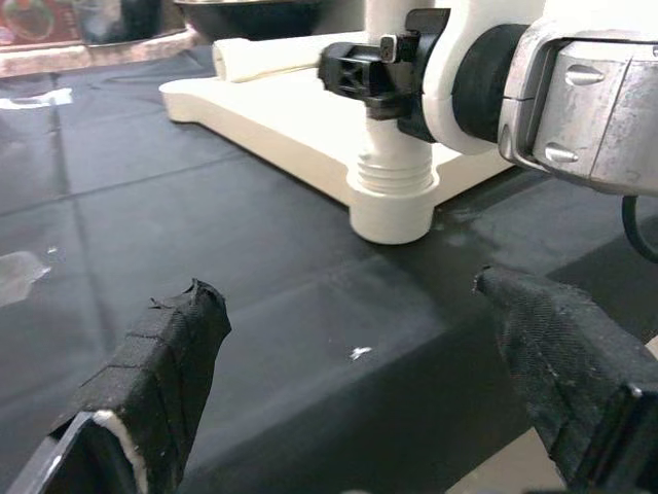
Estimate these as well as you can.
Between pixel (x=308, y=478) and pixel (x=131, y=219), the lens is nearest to pixel (x=308, y=478).
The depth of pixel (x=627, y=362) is 6.2 cm.
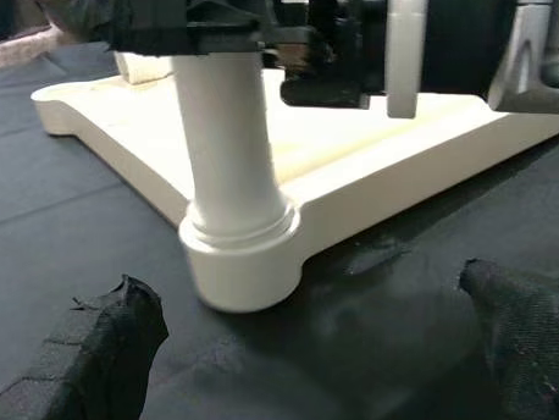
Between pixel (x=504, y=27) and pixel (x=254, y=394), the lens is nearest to pixel (x=504, y=27).
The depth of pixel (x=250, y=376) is 19.6 cm.
